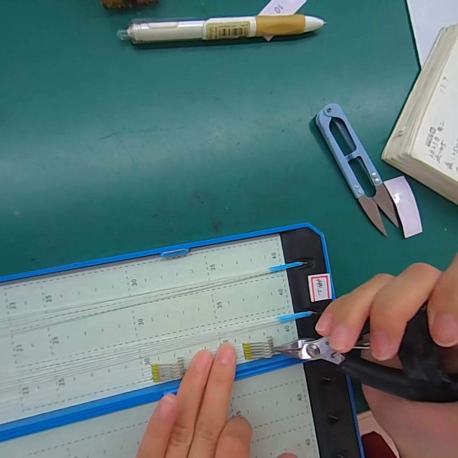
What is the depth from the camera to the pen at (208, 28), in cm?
19.1
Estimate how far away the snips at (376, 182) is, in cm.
20.3
